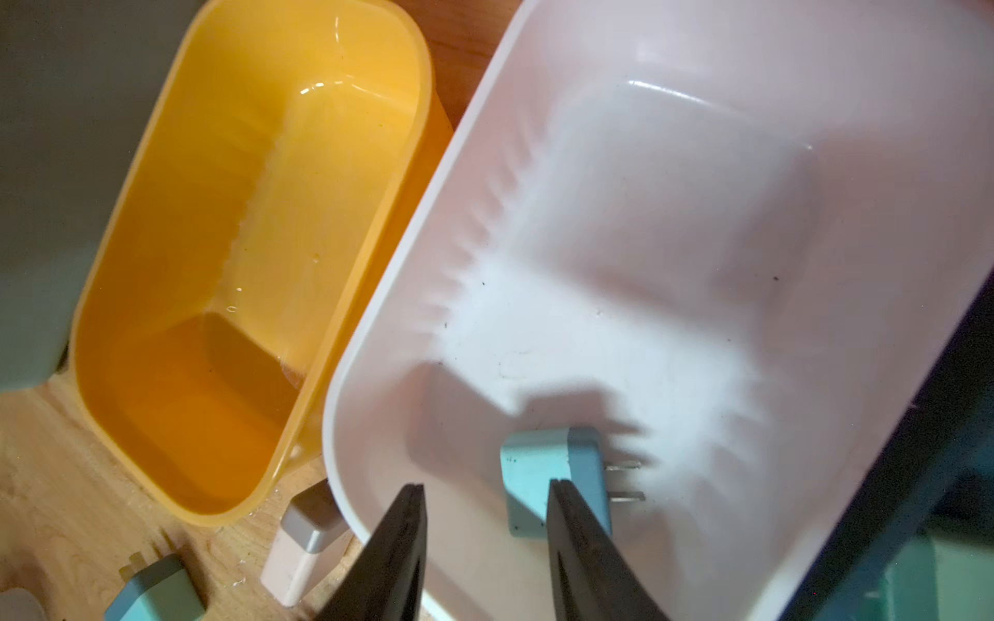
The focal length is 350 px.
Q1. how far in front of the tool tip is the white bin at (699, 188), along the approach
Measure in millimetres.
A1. 112 millimetres

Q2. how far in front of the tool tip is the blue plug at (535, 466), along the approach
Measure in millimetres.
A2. 46 millimetres

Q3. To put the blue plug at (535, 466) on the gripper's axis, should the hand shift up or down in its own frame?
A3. down

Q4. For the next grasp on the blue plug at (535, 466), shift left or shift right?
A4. right

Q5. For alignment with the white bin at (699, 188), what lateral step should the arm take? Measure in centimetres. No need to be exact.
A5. right by 10 centimetres

